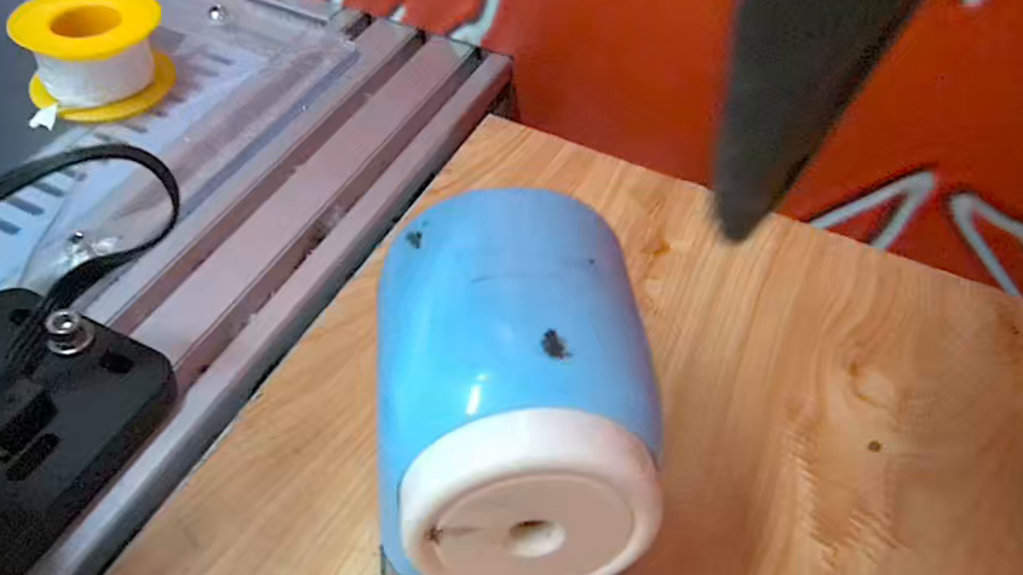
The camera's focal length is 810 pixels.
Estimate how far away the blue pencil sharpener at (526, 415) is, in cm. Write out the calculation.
Actual span ≈ 5.4 cm
Endpoints: (378, 415), (660, 415)
Span in pixels = 660 − 378 = 282 px
Depth = focal length × actual span ÷ span in pixels = 810 × 5.4 ÷ 282 = 15.5 cm
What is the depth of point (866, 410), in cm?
26.2
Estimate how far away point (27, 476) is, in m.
0.218
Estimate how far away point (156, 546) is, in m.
0.218
